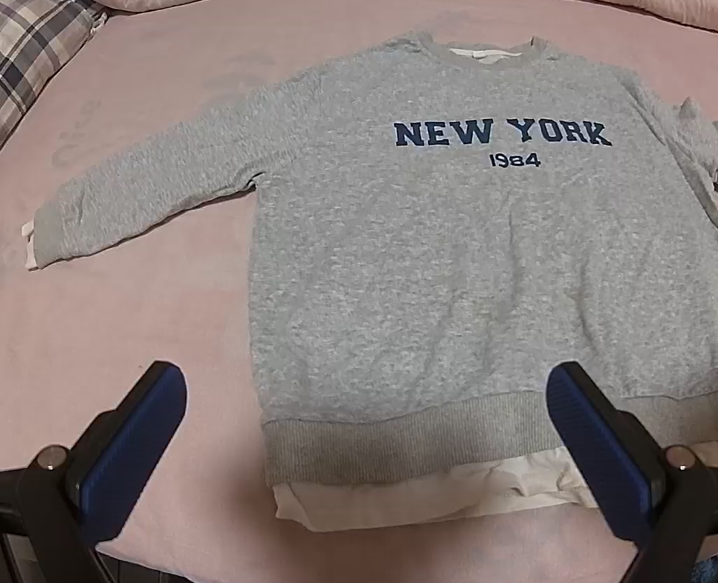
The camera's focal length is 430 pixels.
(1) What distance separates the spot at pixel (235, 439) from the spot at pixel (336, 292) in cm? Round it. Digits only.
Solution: 12
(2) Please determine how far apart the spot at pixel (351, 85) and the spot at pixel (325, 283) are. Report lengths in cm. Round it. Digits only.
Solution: 23
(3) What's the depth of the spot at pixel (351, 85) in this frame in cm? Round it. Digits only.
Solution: 42
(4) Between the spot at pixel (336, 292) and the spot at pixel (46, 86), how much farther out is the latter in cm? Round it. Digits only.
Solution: 21
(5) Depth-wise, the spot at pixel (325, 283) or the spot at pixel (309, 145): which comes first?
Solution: spot at pixel (325, 283)
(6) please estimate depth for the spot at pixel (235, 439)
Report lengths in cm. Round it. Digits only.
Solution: 27
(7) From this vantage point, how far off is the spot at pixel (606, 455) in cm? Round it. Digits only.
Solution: 8
